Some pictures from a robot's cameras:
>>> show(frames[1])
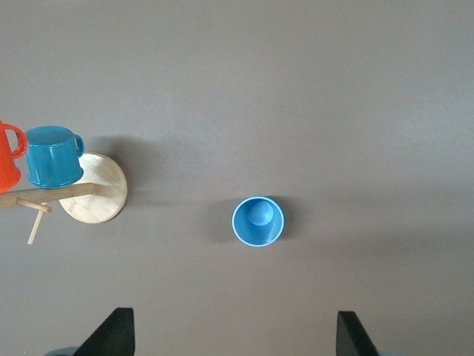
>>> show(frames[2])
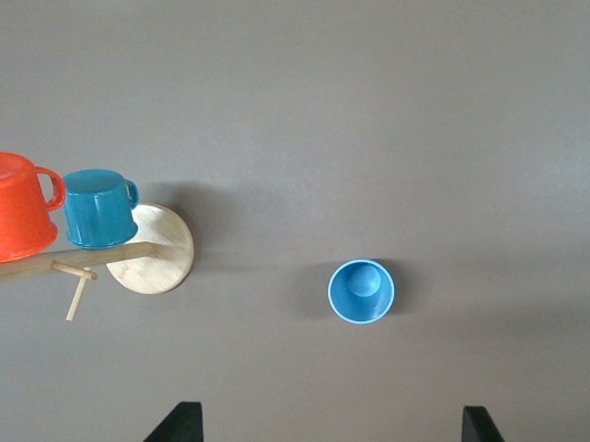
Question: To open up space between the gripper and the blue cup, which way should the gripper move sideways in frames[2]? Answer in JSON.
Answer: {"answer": "right"}

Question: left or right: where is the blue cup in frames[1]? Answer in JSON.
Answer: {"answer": "left"}

